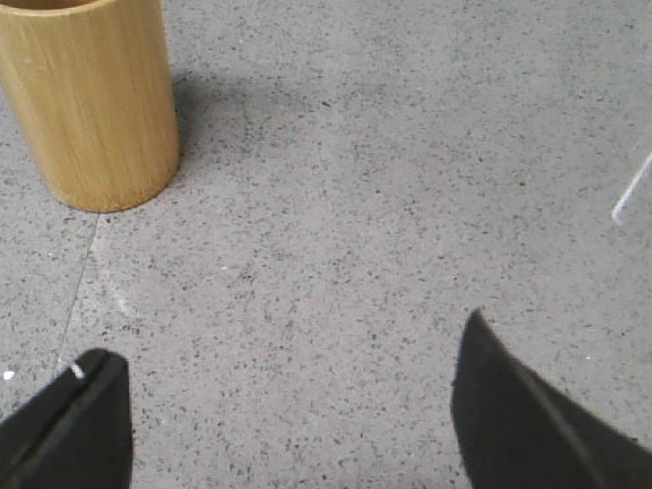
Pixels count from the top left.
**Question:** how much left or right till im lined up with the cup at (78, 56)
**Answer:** Lining my fingers up with the cup at (78, 56) takes a sideways move of 9 centimetres left.

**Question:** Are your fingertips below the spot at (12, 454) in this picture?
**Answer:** No.

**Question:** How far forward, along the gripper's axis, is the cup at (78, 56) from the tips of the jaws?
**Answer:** Along the gripper's pointing direction, the cup at (78, 56) lies ahead of the fingertips by 18 centimetres.

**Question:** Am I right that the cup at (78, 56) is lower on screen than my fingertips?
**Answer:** No.

